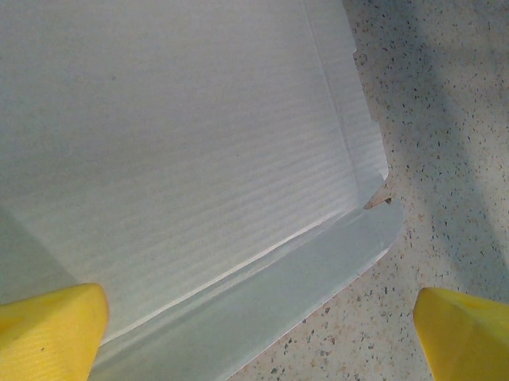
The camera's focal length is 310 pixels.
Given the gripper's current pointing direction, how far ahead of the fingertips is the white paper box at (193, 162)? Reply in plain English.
Looks like 0.042m.
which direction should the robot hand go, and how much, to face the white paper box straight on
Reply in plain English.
Shift 0.025m left and 0.029m up.
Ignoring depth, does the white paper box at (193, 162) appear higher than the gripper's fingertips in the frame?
Yes.
